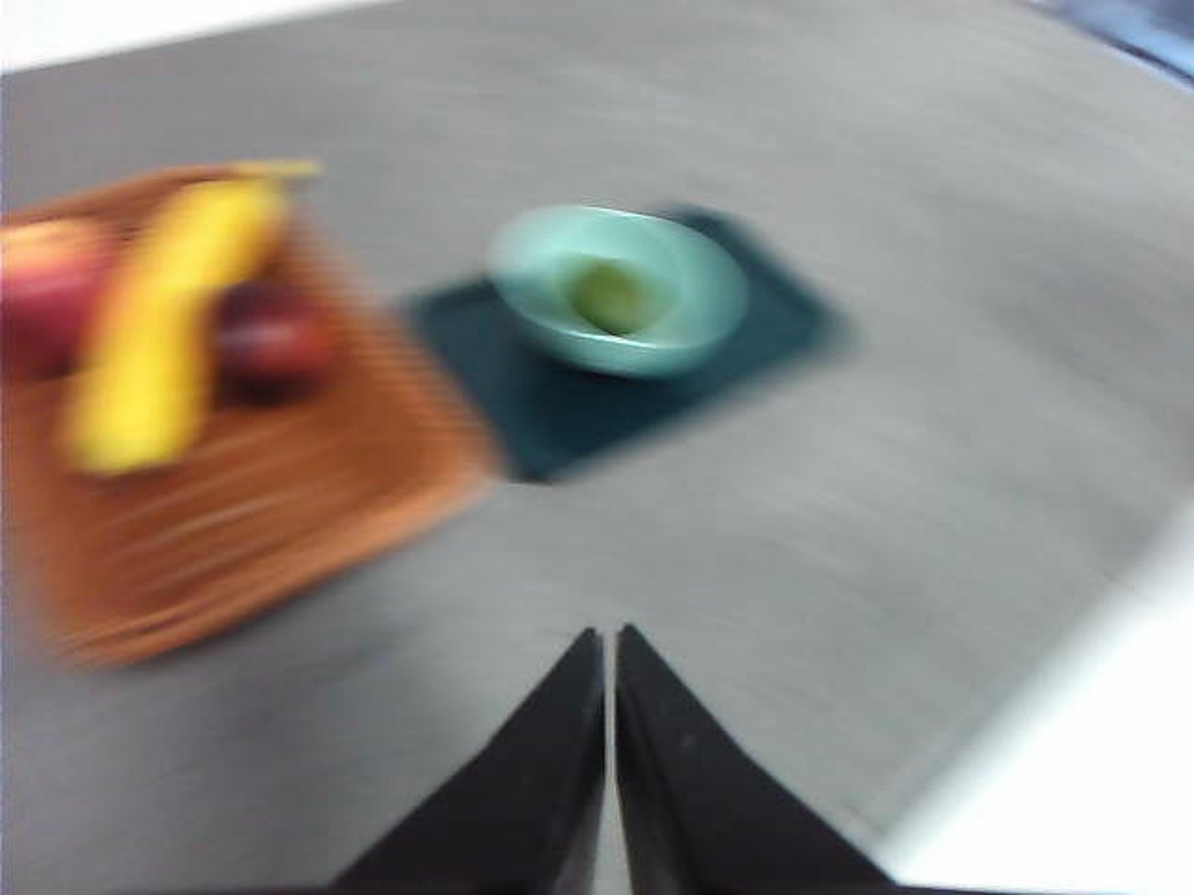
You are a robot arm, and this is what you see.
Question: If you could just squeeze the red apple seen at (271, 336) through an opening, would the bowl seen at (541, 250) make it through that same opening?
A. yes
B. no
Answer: B

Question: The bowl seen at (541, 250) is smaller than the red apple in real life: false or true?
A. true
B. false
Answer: B

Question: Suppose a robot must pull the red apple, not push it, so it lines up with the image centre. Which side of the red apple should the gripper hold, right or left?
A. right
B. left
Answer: A

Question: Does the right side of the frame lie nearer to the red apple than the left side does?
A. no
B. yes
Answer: A

